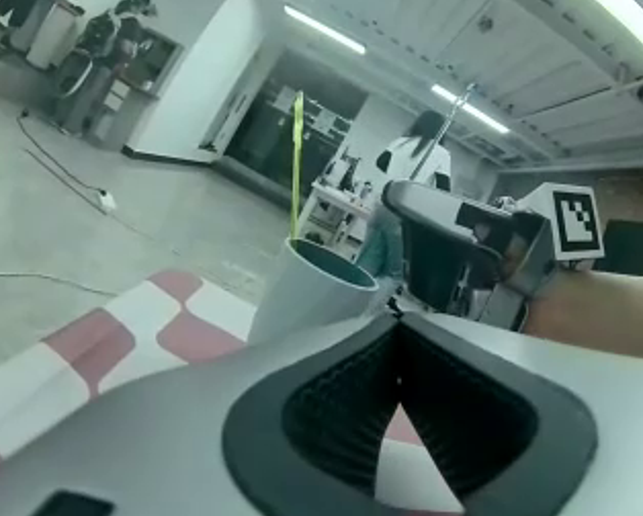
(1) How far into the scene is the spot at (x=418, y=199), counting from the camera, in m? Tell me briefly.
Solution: The camera is 0.22 m from the spot at (x=418, y=199).
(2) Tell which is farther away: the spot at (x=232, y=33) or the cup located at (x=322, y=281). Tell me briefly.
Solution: The spot at (x=232, y=33) is the farther one.
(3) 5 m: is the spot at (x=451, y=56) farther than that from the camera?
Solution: no
